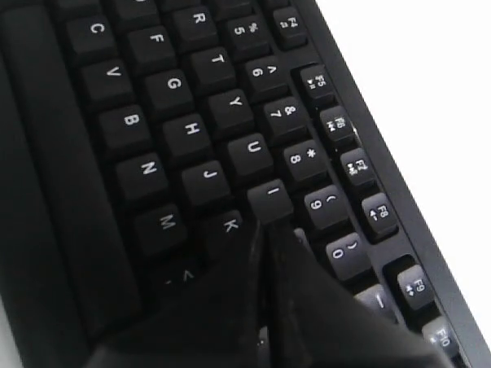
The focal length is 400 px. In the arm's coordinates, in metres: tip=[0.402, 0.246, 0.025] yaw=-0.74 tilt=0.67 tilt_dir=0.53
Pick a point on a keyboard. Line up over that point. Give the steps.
Keyboard: at (176, 107)
Where the gripper would land: (251, 269)
Error right in the image ~ -0.029 m
Error up in the image ~ 0.057 m
Image right, in the arm's axes = (cos(yaw), sin(yaw)) = (cos(-0.74), sin(-0.74)) = (0.738, -0.674)
Image up, in the arm's axes = (-sin(yaw), cos(yaw)) = (0.674, 0.738)
Move = error right * image right + error up * image up = -0.029 * (0.738, -0.674) + 0.057 * (0.674, 0.738) = (0.017, 0.062) m
New position = tip + move = (0.402, 0.246) + (0.017, 0.062) = (0.419, 0.308) m
Length of the move = sqrt(0.017**2 + 0.062**2) = 0.064 m
Lined up before the move (within 0.02 m)? 0.064 >= 0.02, so no
